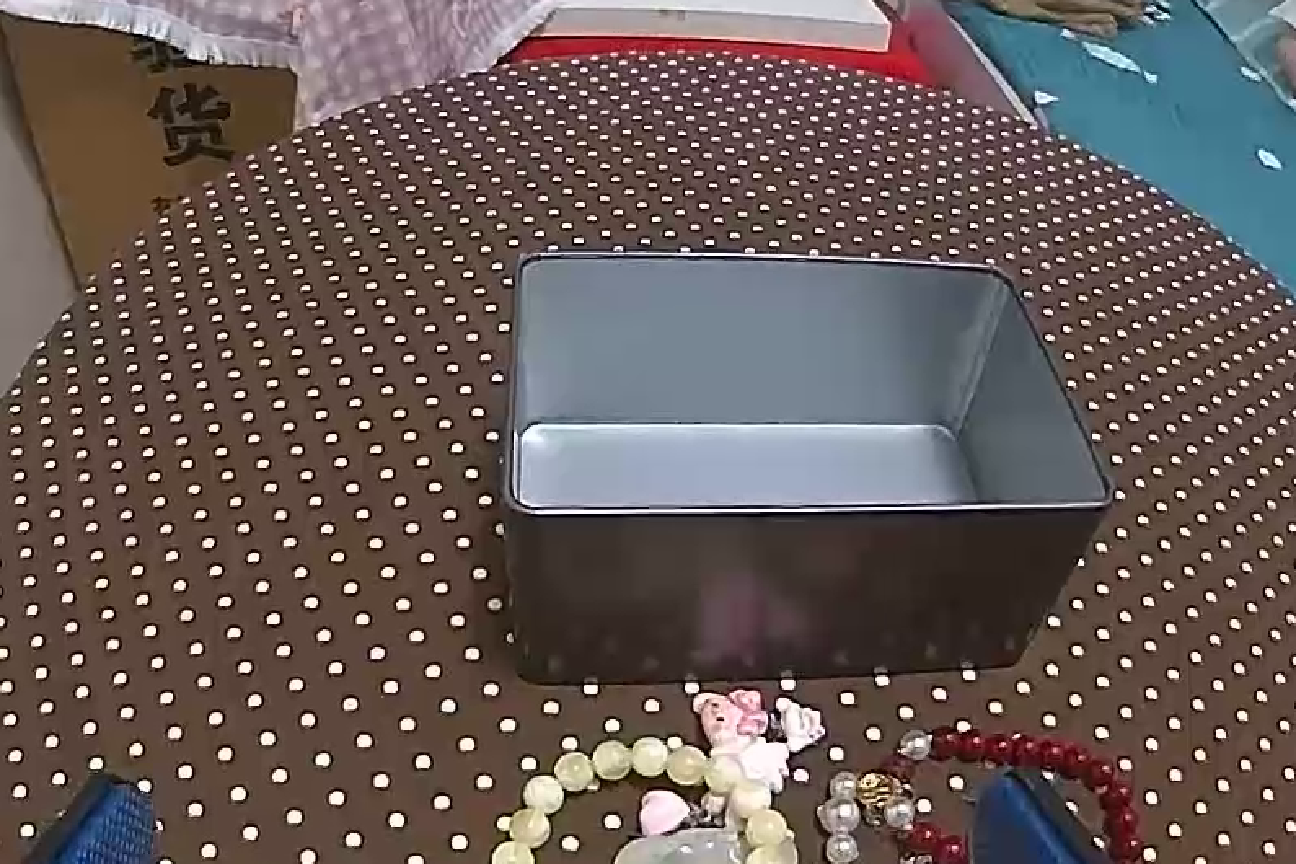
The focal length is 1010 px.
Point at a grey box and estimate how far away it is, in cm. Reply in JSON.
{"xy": [765, 470], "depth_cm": 31.3}
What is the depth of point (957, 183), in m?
0.439
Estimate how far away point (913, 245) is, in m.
0.403
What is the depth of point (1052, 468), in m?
0.247
